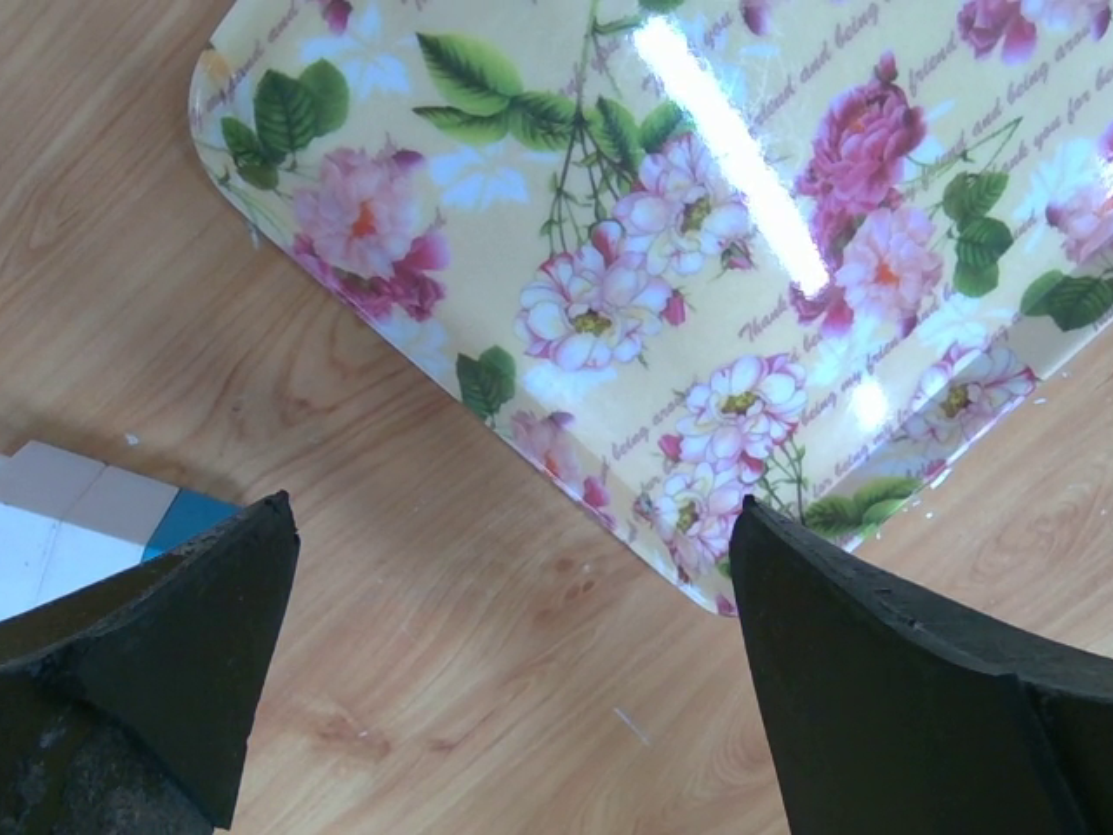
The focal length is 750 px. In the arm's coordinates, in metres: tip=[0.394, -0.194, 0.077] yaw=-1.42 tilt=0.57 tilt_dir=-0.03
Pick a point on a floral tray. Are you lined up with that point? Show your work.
Floral tray: at (738, 233)
Going straight down, the gripper lands at: (491, 433)
Offset right in the picture ≈ 0.065 m
Offset up in the picture ≈ 0.050 m
Picture right, in the arm's axes = (cos(yaw), sin(yaw)) = (cos(-1.42), sin(-1.42)) = (0.150, -0.989)
Picture up, in the arm's axes = (-sin(yaw), cos(yaw)) = (0.989, 0.150)
Move = offset right × picture right + offset up × picture up = 0.065 × (0.150, -0.989) + 0.050 × (0.989, 0.150) = (0.059, -0.057) m
Target = tip + move = (0.394, -0.194) + (0.059, -0.057) = (0.453, -0.251) m
Length of the move = √(0.059² + (-0.057)²) = 0.082 m
Lined up (within 0.02 m)? 0.082 ≥ 0.02, so no
